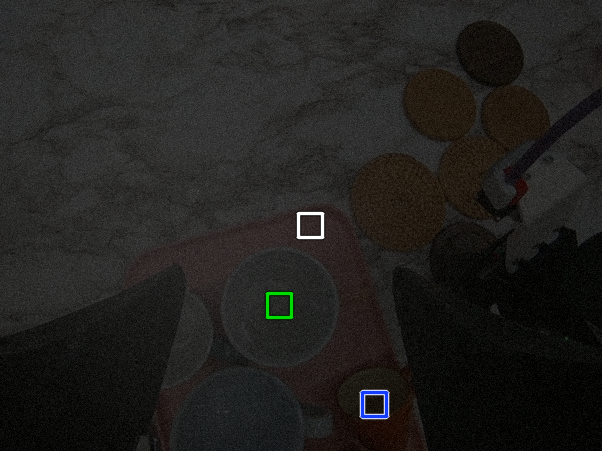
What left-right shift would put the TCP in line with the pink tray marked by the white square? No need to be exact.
14 millimetres right
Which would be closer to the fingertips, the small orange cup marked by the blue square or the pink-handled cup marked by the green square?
the pink-handled cup
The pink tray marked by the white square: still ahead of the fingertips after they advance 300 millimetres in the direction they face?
no
